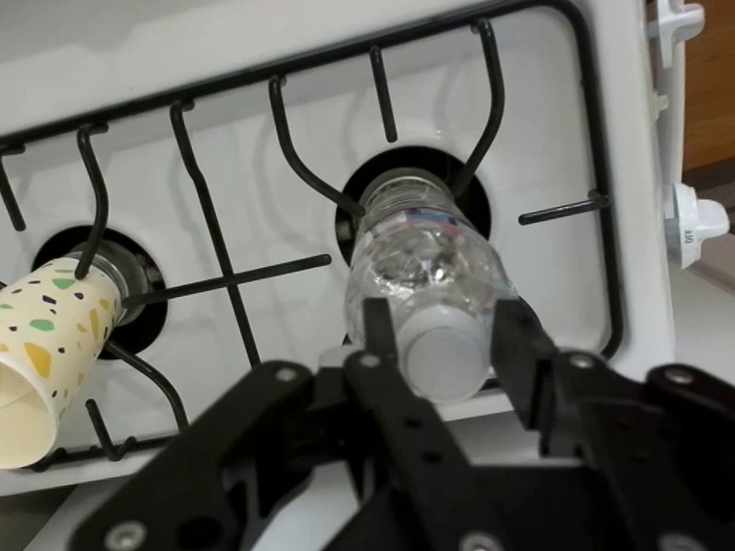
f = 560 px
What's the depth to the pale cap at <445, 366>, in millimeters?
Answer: approximately 168mm
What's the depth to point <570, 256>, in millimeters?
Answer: approximately 360mm
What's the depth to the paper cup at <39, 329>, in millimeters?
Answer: approximately 286mm
